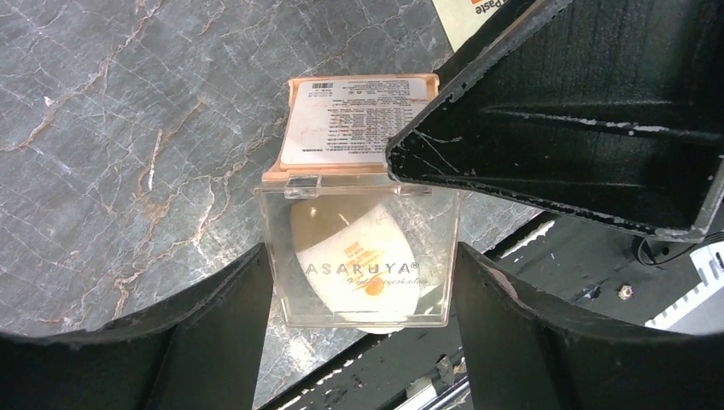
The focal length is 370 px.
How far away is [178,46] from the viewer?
7.98 inches

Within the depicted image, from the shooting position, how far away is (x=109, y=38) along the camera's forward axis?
0.196 metres

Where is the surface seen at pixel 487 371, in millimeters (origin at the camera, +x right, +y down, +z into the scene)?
(34, 47, 105)

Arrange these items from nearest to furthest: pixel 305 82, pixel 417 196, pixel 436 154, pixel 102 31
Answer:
pixel 436 154 → pixel 417 196 → pixel 305 82 → pixel 102 31

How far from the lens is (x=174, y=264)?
0.699 ft

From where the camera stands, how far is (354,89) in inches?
6.49

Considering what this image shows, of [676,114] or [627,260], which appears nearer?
[676,114]

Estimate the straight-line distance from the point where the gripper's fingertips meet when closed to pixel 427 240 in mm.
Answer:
28

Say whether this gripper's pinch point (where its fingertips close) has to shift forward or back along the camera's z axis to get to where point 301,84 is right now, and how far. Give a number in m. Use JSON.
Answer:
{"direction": "forward", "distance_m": 0.021}

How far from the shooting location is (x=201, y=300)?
89mm

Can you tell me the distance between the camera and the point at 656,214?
8.5 cm

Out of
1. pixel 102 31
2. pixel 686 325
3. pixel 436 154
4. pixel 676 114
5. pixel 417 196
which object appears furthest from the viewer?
pixel 686 325

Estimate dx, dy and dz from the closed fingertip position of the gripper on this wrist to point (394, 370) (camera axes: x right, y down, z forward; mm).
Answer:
(20, 91, 95)

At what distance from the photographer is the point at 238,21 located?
20.7 centimetres

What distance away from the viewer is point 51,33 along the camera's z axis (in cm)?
19.1

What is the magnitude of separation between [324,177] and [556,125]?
7.4 cm

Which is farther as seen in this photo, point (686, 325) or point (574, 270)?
point (686, 325)

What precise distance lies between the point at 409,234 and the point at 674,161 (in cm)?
7.8

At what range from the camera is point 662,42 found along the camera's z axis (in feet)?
0.248

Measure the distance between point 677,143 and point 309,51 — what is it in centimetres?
18.6

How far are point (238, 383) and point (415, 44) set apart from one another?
205 mm

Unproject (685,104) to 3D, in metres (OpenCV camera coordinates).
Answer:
(0.069, -0.022, 0.079)

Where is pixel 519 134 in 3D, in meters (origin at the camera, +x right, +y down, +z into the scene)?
(0.040, -0.019, 0.096)

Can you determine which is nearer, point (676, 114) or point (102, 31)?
point (676, 114)

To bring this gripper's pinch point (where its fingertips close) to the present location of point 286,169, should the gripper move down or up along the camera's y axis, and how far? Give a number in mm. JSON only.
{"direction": "up", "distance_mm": 32}

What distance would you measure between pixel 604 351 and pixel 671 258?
0.287 meters

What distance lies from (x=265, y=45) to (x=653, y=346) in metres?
0.220
